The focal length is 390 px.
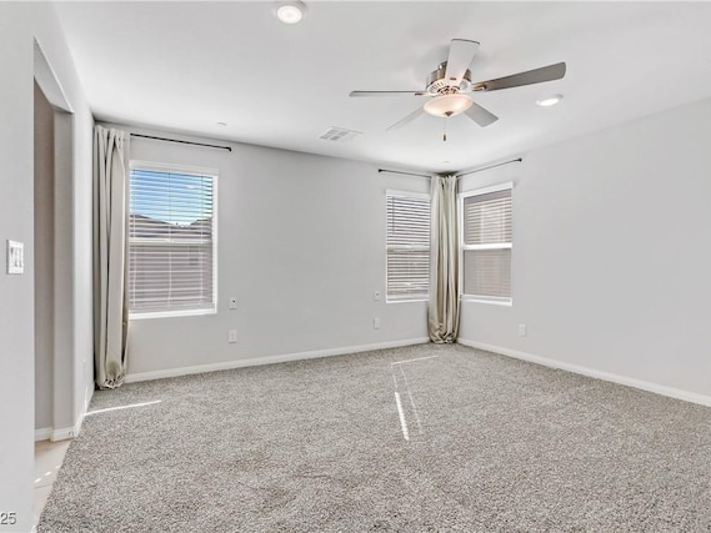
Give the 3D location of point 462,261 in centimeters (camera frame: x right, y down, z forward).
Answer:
(153, -7, 564)

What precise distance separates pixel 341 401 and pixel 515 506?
1640mm

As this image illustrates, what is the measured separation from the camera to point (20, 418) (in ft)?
4.83

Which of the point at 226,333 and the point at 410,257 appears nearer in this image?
the point at 226,333

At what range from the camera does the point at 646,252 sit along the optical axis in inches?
143

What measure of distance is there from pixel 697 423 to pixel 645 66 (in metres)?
2.52

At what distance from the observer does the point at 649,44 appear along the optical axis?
239 cm

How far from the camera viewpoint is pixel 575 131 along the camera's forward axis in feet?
13.1

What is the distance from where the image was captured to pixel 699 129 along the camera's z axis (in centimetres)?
329

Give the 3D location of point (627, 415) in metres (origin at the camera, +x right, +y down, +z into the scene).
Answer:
(2.05, 1.12, 3.02)

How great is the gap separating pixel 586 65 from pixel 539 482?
259cm

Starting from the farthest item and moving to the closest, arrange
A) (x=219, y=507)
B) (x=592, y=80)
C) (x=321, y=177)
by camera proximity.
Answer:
(x=321, y=177) > (x=592, y=80) > (x=219, y=507)

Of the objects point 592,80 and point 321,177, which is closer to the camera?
point 592,80

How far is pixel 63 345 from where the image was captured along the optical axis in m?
2.50

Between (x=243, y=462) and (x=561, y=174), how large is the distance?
4126 mm

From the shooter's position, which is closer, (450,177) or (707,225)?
(707,225)

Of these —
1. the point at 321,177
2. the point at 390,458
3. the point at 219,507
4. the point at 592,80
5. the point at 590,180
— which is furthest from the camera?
the point at 321,177

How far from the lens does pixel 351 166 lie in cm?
501

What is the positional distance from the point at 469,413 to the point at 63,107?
3.49m

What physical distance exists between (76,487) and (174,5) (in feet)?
8.30

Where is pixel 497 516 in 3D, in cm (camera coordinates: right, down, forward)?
(65, 114, 180)

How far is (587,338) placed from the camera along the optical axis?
4.08 meters

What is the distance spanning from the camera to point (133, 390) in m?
3.47
